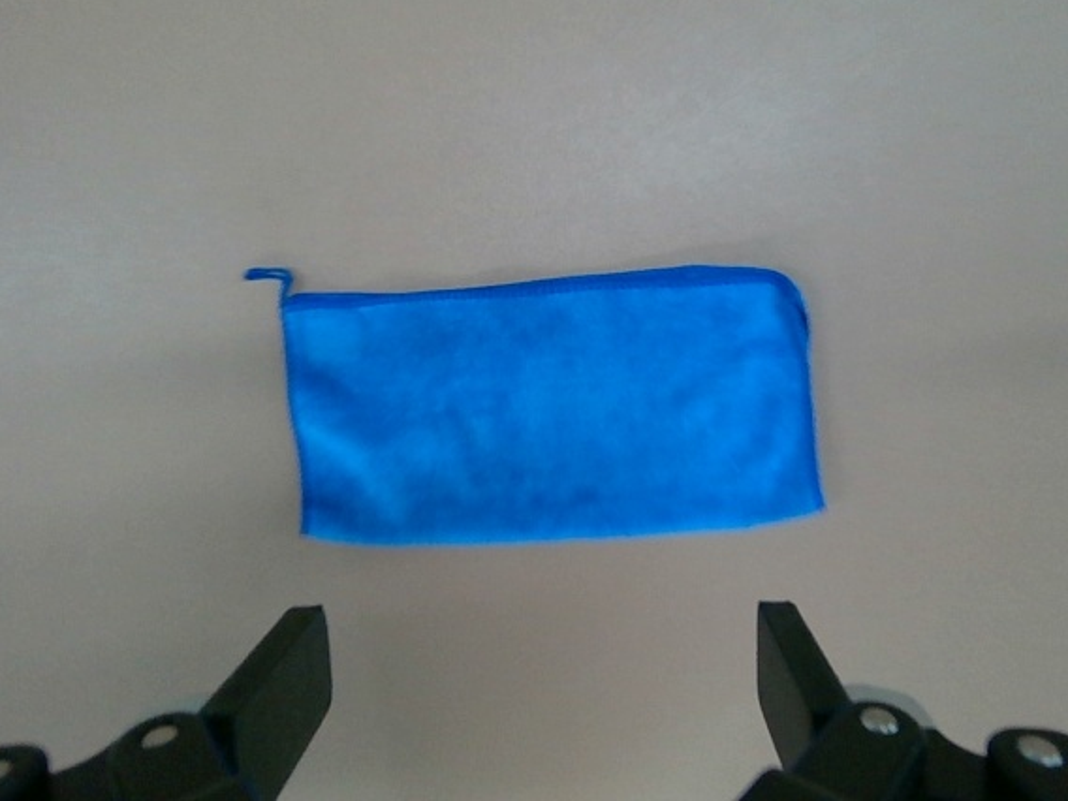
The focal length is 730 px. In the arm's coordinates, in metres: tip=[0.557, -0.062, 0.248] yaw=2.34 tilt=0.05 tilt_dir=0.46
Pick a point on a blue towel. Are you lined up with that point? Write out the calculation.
Blue towel: pixel (551, 408)
Spot straight below the gripper: (573, 389)
Gap right in the picture ~ -0.013 m
Gap up in the picture ~ -0.011 m
Picture right, in the arm's axes = (cos(yaw), sin(yaw)) = (cos(2.34), sin(2.34)) = (-0.696, 0.718)
Picture up, in the arm's axes = (-sin(yaw), cos(yaw)) = (-0.718, -0.696)
Move = gap right * picture right + gap up * picture up = -0.013 * (-0.696, 0.718) + (-0.011) * (-0.718, -0.696) = (0.017, -0.002) m
Target = tip + move = (0.557, -0.062) + (0.017, -0.002) = (0.574, -0.064) m
Length of the move = sqrt(0.017**2 + (-0.002)**2) = 0.017 m
Lined up (within 0.02 m)? 0.017 < 0.02, so yes
